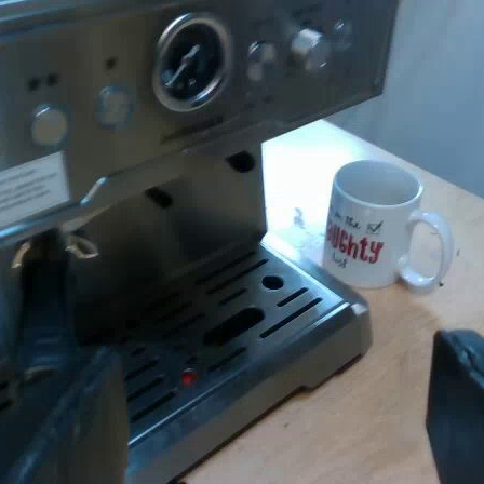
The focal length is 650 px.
(1) To move the mug to the centre of the picture, should it be slid right or left?
Solution: Left.
(2) To tow the mug toward the nearer side edge of the picture, do you pull it right?
Solution: Yes.
